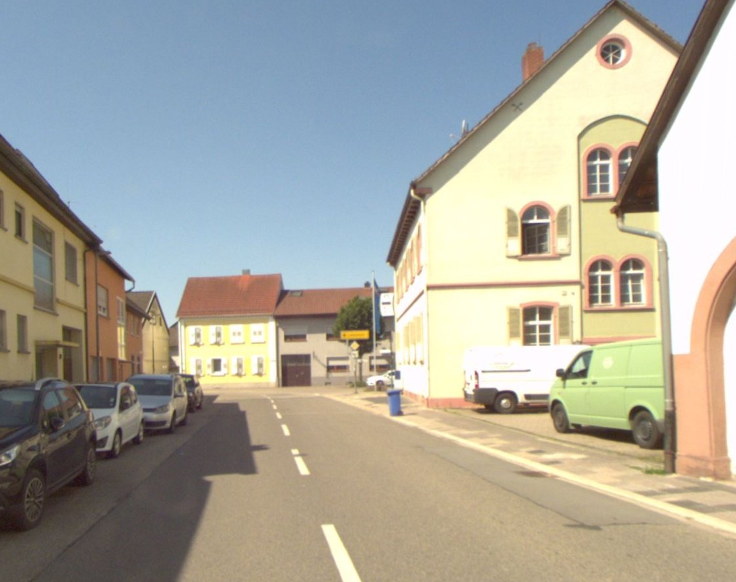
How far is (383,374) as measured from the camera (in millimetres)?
52373

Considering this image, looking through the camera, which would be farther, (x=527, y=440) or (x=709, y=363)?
(x=527, y=440)

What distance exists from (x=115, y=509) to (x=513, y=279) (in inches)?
718

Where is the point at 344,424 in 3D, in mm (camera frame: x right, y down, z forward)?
(-797, 4159, 18283)

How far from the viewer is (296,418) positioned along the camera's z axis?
827 inches

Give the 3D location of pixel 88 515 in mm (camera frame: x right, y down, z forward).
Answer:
(-3471, 2756, 6762)

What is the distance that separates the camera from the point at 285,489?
8.03 m

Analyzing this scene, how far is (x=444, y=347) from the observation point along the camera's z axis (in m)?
22.7

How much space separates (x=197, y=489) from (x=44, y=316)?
1138cm

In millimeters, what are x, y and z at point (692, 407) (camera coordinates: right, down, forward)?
(4220, 1579, 8354)

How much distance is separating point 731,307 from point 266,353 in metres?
52.2

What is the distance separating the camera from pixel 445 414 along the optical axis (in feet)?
66.0

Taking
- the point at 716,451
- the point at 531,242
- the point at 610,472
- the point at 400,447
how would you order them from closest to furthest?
the point at 716,451, the point at 610,472, the point at 400,447, the point at 531,242

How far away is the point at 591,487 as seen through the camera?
27.8 ft

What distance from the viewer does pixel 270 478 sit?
352 inches

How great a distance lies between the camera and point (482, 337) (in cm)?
2278

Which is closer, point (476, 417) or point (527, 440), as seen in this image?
point (527, 440)

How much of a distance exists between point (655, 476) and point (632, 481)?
1.54 feet

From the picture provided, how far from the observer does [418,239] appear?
26185 millimetres

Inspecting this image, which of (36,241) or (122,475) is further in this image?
(36,241)

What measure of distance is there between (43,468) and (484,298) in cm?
1866

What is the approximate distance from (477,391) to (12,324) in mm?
13755

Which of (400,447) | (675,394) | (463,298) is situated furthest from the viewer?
(463,298)
